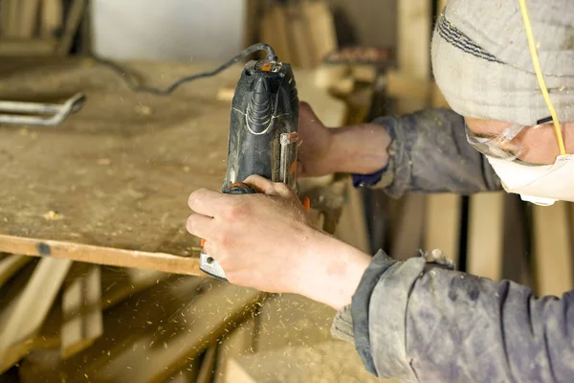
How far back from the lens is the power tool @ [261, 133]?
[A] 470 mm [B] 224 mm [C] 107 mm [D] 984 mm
[D] 984 mm
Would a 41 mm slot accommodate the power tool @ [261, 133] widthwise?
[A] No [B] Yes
[A] No
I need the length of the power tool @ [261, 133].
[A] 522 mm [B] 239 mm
[B] 239 mm
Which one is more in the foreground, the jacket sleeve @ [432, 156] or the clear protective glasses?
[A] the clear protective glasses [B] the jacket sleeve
[A] the clear protective glasses
